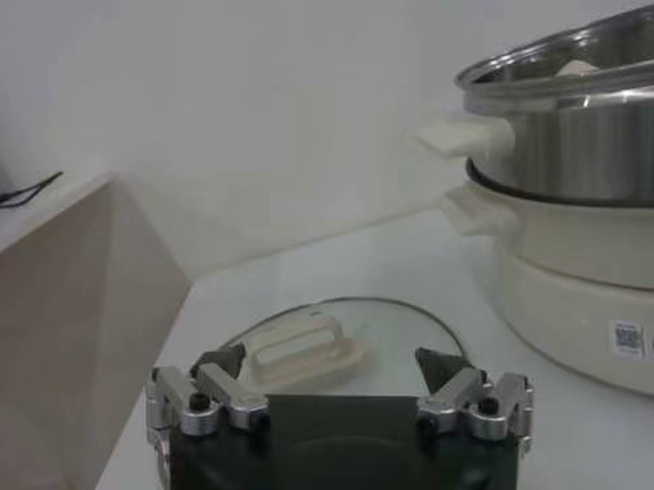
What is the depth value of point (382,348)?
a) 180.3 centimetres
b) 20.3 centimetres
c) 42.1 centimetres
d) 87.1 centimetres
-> c)
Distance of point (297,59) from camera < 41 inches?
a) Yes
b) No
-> a)
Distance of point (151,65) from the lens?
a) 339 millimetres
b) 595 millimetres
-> b)
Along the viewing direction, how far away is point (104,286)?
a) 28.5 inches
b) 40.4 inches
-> a)
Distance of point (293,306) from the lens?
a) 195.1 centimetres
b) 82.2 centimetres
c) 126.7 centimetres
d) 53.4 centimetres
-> d)
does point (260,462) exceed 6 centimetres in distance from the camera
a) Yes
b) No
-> a)
